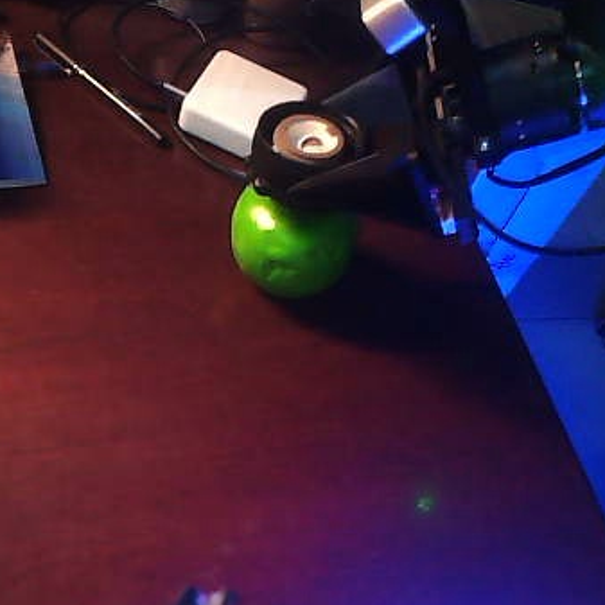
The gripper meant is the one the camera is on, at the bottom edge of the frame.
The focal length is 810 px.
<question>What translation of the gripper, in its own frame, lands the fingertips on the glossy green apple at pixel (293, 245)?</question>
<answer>right 1.0 centimetres / down 14.2 centimetres / forward 37.4 centimetres</answer>
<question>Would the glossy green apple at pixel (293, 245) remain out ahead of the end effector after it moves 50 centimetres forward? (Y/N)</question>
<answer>N</answer>
